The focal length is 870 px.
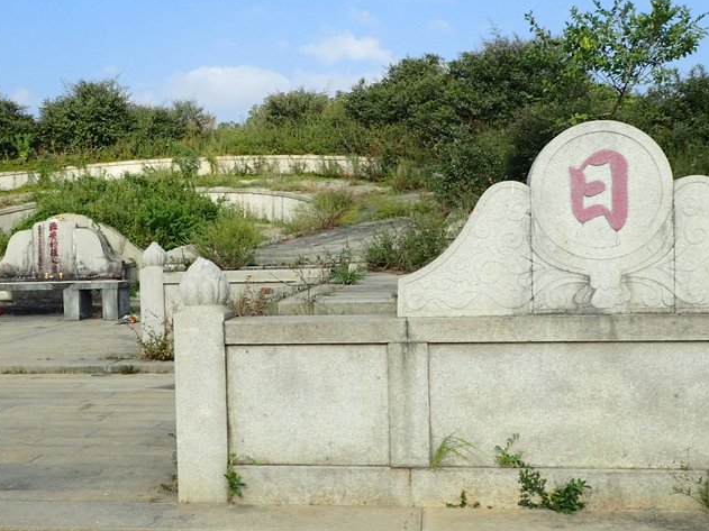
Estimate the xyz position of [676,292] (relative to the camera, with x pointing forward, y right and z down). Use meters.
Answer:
(4.24, 1.54, 0.13)

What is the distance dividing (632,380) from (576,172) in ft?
3.38

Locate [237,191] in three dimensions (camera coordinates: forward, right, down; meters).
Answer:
(24.21, -3.26, -2.06)

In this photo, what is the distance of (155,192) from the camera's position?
20732 mm

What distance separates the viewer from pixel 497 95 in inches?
1036

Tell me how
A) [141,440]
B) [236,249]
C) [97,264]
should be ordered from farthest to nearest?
[97,264], [236,249], [141,440]

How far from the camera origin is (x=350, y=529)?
3.99m

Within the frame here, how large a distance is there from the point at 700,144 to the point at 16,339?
53.3 feet

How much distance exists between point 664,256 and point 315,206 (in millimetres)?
18666

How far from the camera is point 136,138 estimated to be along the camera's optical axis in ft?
95.4

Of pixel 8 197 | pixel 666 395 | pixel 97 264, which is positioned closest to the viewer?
pixel 666 395

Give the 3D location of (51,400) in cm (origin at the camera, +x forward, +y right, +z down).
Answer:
(784, -278, 123)

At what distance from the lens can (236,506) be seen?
4.34 metres

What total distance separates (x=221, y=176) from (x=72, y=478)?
71.8ft

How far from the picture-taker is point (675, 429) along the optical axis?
4204 millimetres

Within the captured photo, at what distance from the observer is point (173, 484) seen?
15.9 feet

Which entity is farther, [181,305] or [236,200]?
[236,200]

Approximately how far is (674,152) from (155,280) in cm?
1419

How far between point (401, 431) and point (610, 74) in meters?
14.2

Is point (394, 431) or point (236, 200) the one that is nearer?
point (394, 431)

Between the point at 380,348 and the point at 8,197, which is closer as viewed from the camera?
the point at 380,348

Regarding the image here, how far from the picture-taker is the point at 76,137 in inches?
1139

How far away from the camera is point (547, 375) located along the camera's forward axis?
425 cm
